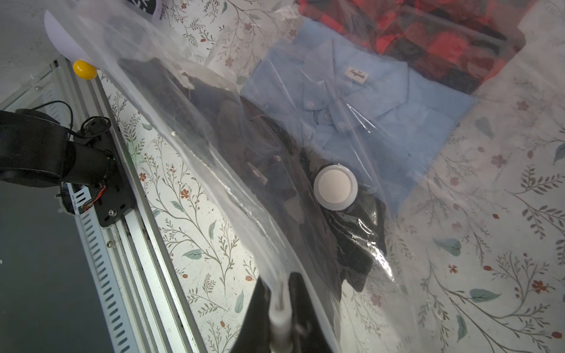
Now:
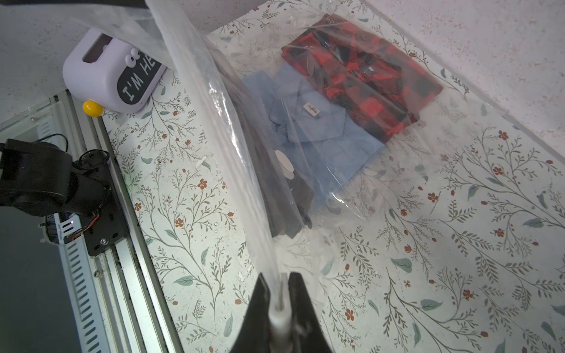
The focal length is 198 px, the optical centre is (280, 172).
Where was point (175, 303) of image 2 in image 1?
[185, 276]
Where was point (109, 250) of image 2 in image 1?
[119, 221]
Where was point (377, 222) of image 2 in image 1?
[416, 194]
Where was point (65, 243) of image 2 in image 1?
[80, 213]
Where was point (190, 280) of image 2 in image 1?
[199, 254]
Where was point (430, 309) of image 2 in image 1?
[482, 301]
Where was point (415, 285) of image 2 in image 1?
[464, 271]
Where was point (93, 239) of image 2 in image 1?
[102, 210]
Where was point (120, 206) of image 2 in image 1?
[125, 176]
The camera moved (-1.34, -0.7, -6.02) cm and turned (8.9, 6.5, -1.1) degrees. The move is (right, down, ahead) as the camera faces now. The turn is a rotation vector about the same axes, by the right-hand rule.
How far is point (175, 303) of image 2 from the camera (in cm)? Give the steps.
Match in image 1: (185, 276)
Lens distortion: small, but non-square pixels can throw off triangulation
Depth by eye ≈ 32.7 cm
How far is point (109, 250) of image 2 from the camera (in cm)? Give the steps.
Match in image 1: (119, 221)
Lens distortion: small
Corrected for the turn = (119, 221) rotated by (-8.9, -6.5, 1.1) degrees = (65, 259)
Parallax in x = 65 − 109 = -44 px
Pixels from centre = 65 − 280 = -215 px
Depth = (focal length × move right − pixels from centre × move ahead) / parallax = (198 × (-1.34) − (-215) × (-6.02)) / (-44) = (-265.32 − 1294.3) / (-44) = -1559.62 / (-44) = 35.4 cm
